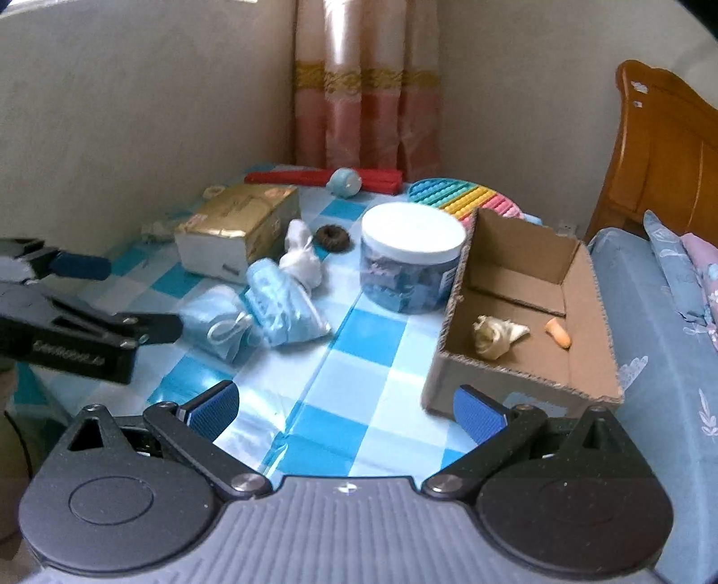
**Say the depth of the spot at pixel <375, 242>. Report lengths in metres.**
0.278

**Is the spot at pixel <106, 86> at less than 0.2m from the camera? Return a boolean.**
false

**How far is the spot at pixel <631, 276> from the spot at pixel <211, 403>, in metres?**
0.907

